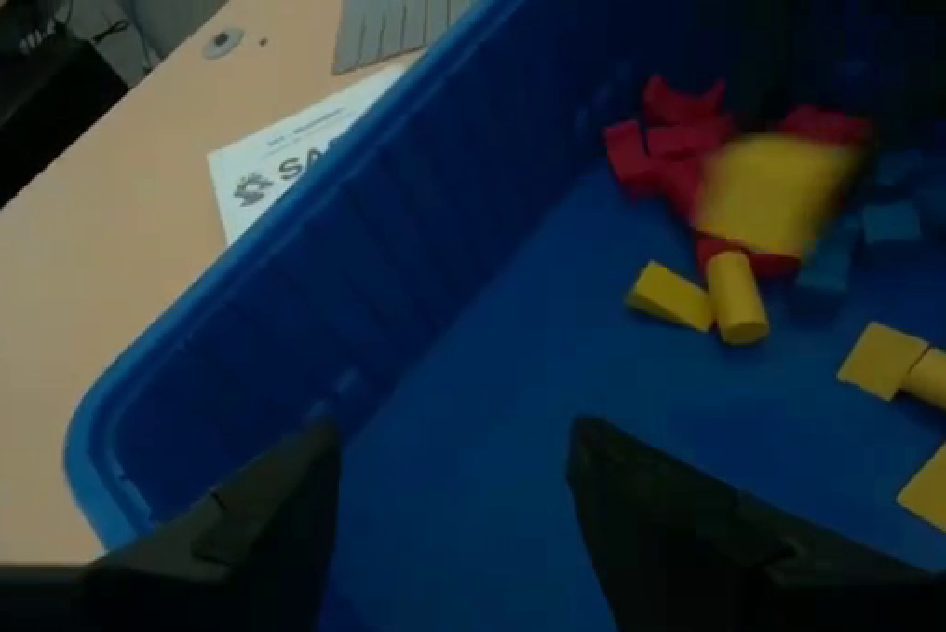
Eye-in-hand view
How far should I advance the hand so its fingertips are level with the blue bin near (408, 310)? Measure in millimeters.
343 millimeters.
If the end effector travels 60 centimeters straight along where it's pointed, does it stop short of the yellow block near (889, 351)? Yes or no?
No.
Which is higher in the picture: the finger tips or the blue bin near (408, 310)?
The blue bin near (408, 310).
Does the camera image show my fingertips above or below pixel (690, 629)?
Above.
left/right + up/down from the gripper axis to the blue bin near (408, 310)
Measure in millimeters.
Left 7 millimeters; down 80 millimeters.
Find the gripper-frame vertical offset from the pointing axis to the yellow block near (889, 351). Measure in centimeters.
Down 7.5 centimeters.
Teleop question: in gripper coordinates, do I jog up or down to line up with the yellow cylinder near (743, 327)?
Down.
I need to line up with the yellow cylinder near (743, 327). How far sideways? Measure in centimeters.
Right 21.7 centimeters.
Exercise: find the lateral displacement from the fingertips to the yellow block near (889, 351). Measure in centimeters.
Right 28.6 centimeters.
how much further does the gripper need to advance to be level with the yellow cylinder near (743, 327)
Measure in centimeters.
28.4 centimeters.
